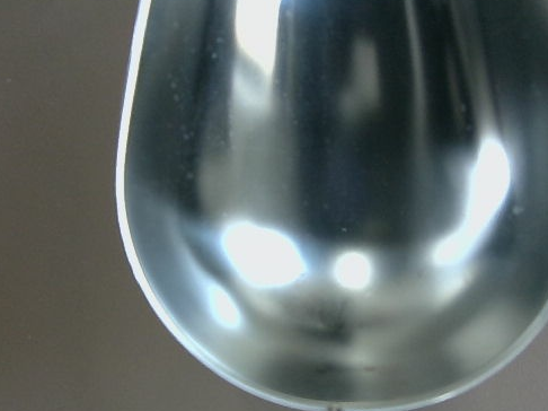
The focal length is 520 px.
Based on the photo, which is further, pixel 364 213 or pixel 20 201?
pixel 20 201

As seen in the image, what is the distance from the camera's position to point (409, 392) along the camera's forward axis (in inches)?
4.71

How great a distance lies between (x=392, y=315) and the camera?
0.143 meters

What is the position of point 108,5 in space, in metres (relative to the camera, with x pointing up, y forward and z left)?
(0.082, 0.220, 0.068)

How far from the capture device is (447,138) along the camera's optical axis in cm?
14.9

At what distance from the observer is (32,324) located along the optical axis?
9.47 inches

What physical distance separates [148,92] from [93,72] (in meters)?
0.097

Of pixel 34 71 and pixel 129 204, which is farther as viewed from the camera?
pixel 34 71

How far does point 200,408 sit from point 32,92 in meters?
0.155

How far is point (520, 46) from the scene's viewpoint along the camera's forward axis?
0.141 meters

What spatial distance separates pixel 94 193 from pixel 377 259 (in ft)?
0.444

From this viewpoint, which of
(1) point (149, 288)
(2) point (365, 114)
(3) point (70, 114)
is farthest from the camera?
(3) point (70, 114)

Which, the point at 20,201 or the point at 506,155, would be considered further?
the point at 20,201

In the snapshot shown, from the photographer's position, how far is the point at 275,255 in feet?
0.498

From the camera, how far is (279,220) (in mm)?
154

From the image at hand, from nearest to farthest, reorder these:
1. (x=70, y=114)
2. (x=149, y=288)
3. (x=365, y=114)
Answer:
(x=149, y=288) < (x=365, y=114) < (x=70, y=114)

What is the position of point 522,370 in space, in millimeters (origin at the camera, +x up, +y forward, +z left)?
(-67, 205, -100)

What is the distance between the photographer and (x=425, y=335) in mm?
137

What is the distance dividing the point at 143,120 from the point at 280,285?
5.9 centimetres

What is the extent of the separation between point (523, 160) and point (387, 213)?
41 mm

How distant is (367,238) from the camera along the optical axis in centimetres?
15.2

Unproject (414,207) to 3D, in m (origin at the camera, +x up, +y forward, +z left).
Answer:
(0.000, 0.150, -0.041)
